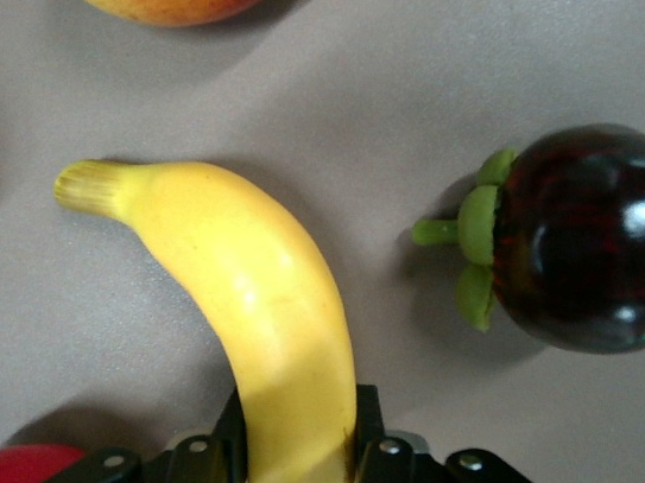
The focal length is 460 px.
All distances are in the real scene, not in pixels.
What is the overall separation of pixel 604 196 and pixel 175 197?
0.109m

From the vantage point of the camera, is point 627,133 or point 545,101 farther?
point 545,101

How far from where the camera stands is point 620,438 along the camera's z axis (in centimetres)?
16.2

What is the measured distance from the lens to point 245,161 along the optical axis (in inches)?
6.13

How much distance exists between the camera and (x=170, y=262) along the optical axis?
13.0cm

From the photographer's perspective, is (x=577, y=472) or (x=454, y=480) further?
(x=577, y=472)

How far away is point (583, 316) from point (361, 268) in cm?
7.0

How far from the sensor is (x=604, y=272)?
106 mm

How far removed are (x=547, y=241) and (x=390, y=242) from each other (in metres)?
0.056

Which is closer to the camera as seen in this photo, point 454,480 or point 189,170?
point 454,480

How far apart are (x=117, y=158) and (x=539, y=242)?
0.134 m

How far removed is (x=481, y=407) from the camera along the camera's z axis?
16.2cm

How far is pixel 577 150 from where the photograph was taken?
113 mm

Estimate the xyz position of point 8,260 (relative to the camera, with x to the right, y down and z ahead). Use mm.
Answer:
(-109, 7, 162)

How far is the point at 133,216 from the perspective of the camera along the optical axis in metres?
0.134

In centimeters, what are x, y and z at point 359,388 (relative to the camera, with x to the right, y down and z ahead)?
(1.3, 5.1, 15.7)

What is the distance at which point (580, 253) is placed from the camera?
0.351 ft

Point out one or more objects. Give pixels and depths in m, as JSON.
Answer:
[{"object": "dark round fruit", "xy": [598, 236], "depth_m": 0.106}]
